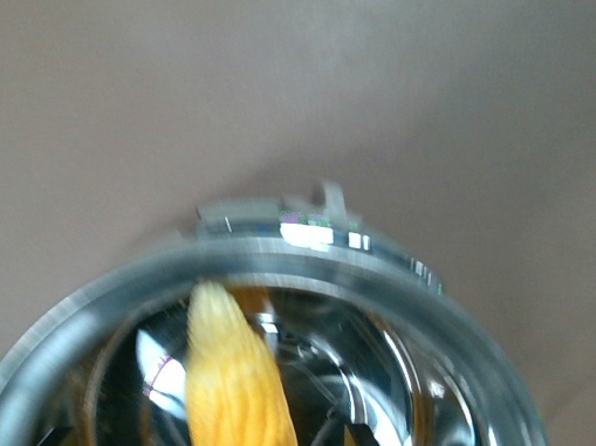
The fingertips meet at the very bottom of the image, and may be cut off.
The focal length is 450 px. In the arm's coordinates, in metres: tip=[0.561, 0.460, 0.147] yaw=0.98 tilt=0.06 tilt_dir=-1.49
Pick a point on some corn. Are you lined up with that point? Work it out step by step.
Corn: pixel (241, 429)
Where the gripper would land: (215, 425)
Error right in the image ≈ 0.009 m
Error up in the image ≈ -0.001 m
Image right, in the arm's axes = (cos(yaw), sin(yaw)) = (cos(0.98), sin(0.98)) = (0.557, 0.830)
Image up, in the arm's axes = (-sin(yaw), cos(yaw)) = (-0.830, 0.557)
Move = error right × image right + error up × image up = 0.009 × (0.557, 0.830) + (-0.001) × (-0.830, 0.557) = (0.006, 0.007) m
New position = tip + move = (0.561, 0.460) + (0.006, 0.007) = (0.567, 0.467) m
Length of the move = √(0.006² + 0.007²) = 0.009 m
Lined up (within 0.02 m)? 0.009 < 0.02, so yes
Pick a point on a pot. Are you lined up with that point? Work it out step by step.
Pot: pixel (42, 335)
Where the gripper would land: (215, 425)
Error right in the image ≈ -0.057 m
Error up in the image ≈ 0.039 m
Image right, in the arm's axes = (cos(yaw), sin(yaw)) = (cos(0.98), sin(0.98)) = (0.557, 0.830)
Image up, in the arm's axes = (-sin(yaw), cos(yaw)) = (-0.830, 0.557)
Move = error right × image right + error up × image up = -0.057 × (0.557, 0.830) + 0.039 × (-0.830, 0.557) = (-0.064, -0.026) m
New position = tip + move = (0.561, 0.460) + (-0.064, -0.026) = (0.497, 0.434) m
Length of the move = √((-0.064)² + (-0.026)²) = 0.069 m
Lined up (within 0.02 m)? 0.069 ≥ 0.02, so no
